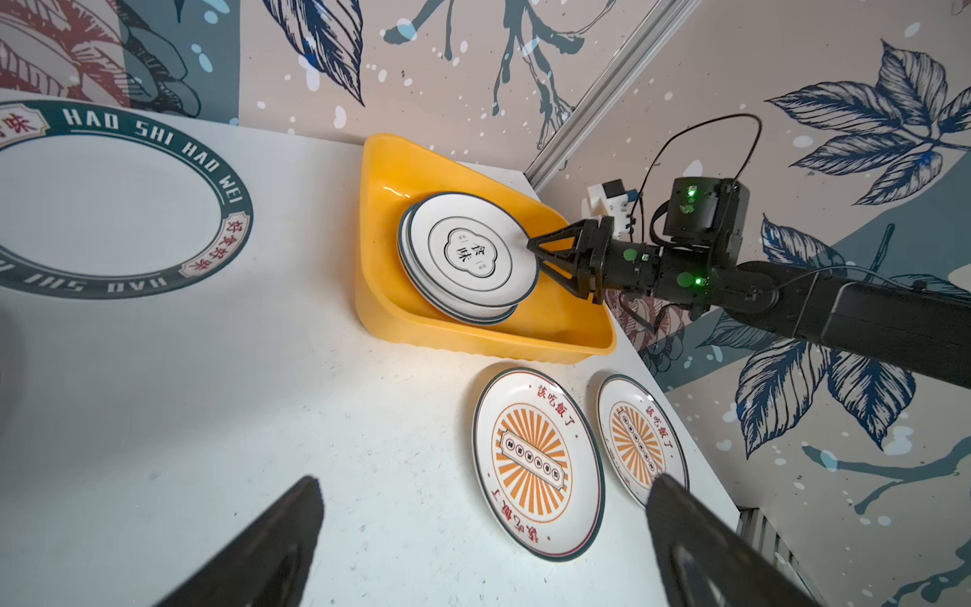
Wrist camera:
<question>If this photo were rotated 90 degrees clockwise, would the lettered-rim plate located at (120, 210) end up nearer the bottom or top? Answer in JSON.</question>
<answer>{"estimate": "top"}</answer>
<question>If the robot kept only the right half of the image, would the part of the lettered-rim plate located at (120, 210) still be visible? Answer in JSON.</question>
<answer>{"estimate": "no"}</answer>
